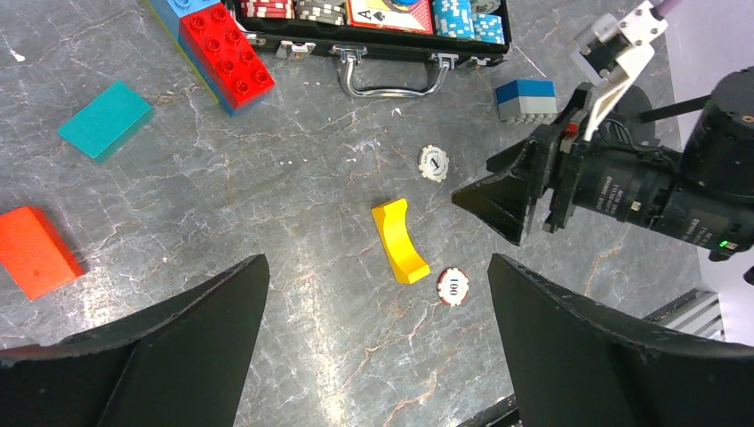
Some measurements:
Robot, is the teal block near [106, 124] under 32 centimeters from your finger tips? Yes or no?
yes
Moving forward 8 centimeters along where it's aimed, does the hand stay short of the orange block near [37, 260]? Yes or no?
no
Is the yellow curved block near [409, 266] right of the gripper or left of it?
right
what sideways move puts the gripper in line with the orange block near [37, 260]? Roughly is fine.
left by 0.20 meters
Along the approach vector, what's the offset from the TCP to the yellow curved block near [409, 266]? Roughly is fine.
0.11 meters
